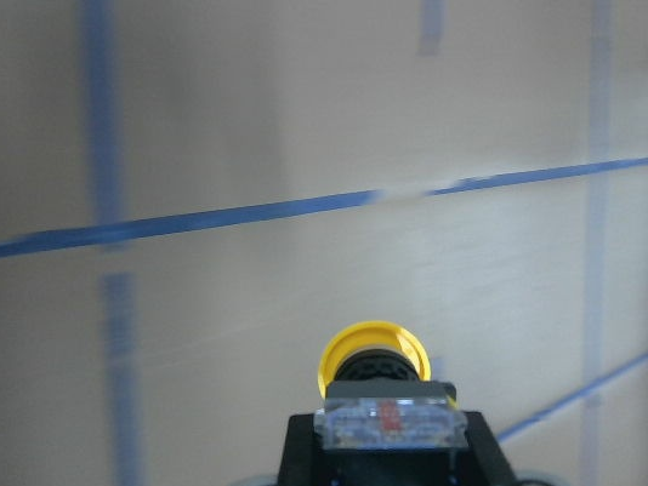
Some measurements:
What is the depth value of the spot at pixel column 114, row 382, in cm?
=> It's roughly 28.8 cm from the lens.
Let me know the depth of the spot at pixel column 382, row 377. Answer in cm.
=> 17.4 cm.
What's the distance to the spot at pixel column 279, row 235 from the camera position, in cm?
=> Estimated at 32.5 cm.
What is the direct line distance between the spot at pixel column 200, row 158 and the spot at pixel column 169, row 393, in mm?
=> Close to 125 mm.
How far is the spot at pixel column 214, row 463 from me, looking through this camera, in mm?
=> 320 mm, roughly.
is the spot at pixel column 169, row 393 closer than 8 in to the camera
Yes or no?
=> no
